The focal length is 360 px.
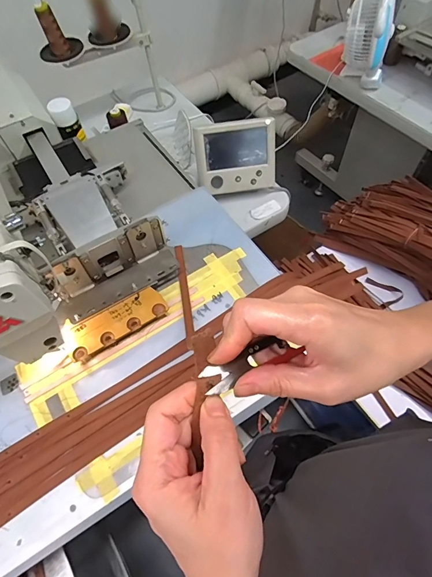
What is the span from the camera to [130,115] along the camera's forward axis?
1160mm

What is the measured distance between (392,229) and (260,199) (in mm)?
397

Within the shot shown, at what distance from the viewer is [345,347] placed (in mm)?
197

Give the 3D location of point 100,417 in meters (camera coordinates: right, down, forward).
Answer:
(-0.183, 0.205, 0.564)

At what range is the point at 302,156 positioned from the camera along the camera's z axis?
1960 mm

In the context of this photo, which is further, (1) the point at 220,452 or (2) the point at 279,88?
(2) the point at 279,88

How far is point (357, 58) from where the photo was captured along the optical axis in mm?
1168

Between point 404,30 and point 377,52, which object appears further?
point 404,30

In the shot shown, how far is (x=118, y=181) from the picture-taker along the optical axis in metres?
0.781

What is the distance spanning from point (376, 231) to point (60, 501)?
39.14 inches

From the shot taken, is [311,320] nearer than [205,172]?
Yes

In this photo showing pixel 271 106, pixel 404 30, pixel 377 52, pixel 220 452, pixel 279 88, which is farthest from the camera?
pixel 279 88

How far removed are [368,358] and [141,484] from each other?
0.468ft

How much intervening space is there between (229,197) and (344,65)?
2.516 ft

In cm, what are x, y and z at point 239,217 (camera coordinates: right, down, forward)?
(6.3, -18.8, 93.5)

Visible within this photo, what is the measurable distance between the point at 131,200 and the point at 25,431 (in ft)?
1.663

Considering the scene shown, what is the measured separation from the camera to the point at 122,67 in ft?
3.684

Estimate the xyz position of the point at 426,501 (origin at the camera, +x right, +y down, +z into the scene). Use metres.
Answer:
(0.137, 0.138, 0.231)

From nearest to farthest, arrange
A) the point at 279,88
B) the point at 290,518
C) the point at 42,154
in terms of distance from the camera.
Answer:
1. the point at 290,518
2. the point at 42,154
3. the point at 279,88

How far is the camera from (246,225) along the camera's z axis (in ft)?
3.081

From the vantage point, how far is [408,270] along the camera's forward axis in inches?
39.99

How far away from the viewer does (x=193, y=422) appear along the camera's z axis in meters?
0.216

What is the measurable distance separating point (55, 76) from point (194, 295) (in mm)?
1024
